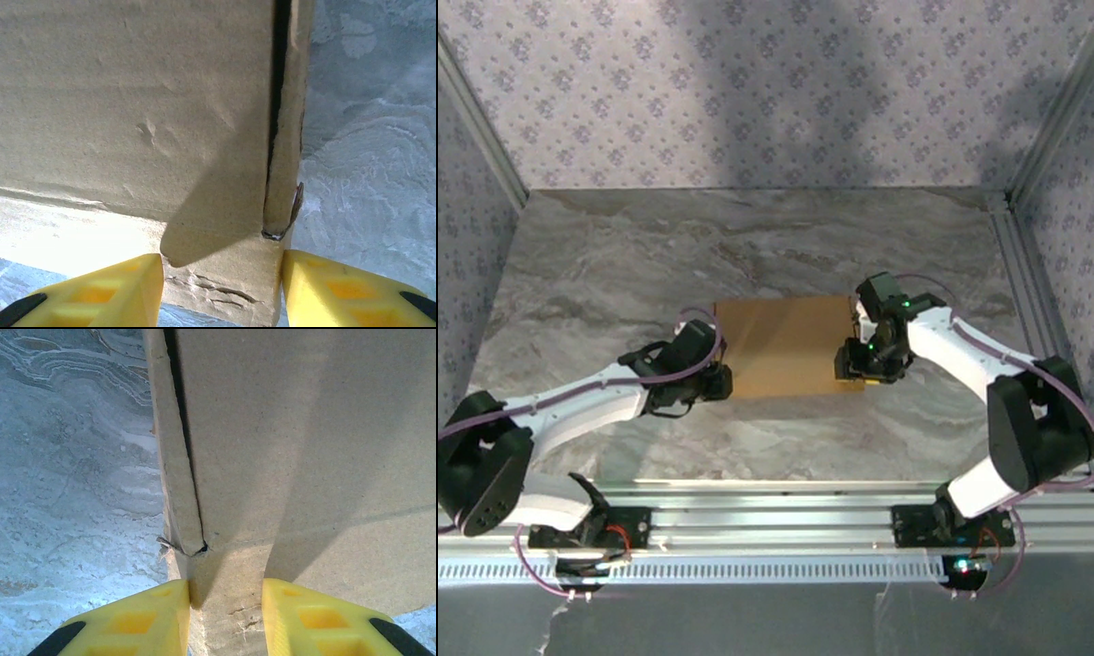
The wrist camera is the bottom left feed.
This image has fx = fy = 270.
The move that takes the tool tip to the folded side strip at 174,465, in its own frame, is 0.015 meters left, 0.045 meters up and 0.004 meters forward.
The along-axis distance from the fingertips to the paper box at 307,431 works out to 0.014 meters.
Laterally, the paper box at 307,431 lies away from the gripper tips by 0.025 meters right.
